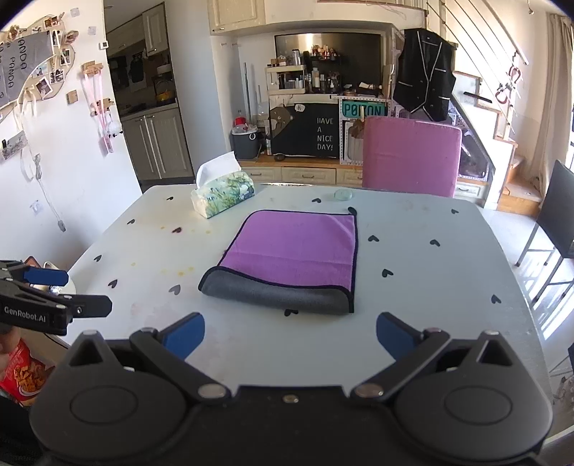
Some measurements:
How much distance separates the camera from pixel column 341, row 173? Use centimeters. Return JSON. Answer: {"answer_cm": 221.7}
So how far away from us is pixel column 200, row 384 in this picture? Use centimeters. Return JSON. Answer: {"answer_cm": 5.8}
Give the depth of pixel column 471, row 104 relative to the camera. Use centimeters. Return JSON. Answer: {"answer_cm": 151.5}
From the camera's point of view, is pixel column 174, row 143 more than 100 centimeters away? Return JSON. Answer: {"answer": true}
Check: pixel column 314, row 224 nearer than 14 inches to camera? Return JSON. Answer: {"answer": false}
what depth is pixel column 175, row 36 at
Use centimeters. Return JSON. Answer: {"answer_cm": 158.9}
